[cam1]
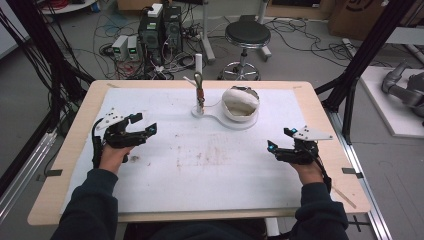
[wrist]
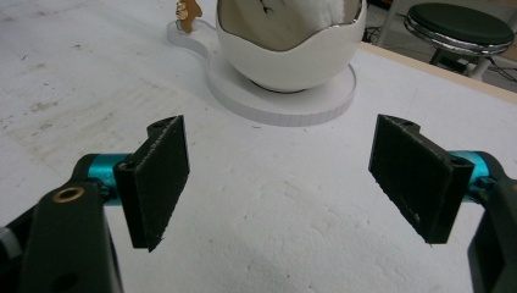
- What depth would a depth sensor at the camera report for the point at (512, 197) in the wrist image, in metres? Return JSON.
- {"answer_m": 0.065}
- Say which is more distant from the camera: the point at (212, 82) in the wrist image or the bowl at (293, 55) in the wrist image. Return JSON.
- {"answer": "point at (212, 82) in the wrist image"}
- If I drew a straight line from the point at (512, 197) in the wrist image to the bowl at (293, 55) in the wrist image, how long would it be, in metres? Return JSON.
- {"answer_m": 0.166}
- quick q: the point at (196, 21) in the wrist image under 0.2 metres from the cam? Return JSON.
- {"answer": false}
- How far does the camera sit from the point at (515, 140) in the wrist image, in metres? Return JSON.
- {"answer_m": 0.263}
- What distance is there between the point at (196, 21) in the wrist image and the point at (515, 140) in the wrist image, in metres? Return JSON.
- {"answer_m": 0.391}
